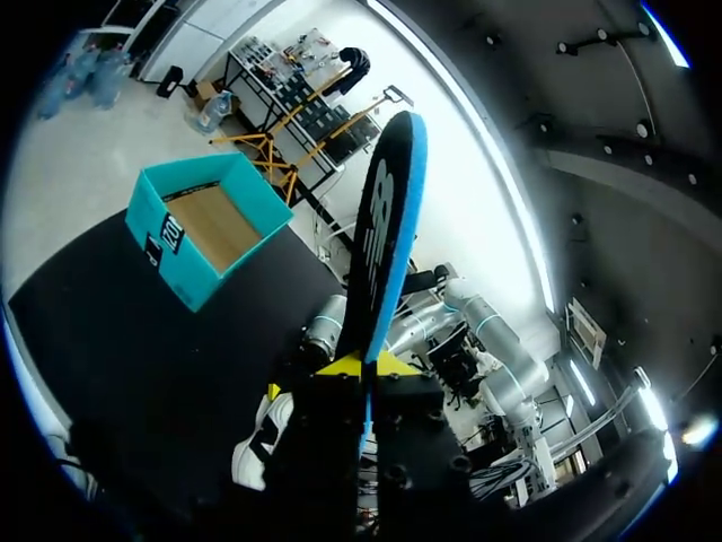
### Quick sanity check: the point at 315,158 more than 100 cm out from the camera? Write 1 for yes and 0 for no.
1

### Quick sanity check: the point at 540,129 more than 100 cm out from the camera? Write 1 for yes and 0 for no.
1

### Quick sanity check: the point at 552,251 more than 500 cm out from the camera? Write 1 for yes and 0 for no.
0

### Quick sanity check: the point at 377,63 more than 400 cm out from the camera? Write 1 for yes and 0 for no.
0

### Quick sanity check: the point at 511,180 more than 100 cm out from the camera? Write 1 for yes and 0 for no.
1

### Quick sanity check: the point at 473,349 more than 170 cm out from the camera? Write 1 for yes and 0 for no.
1

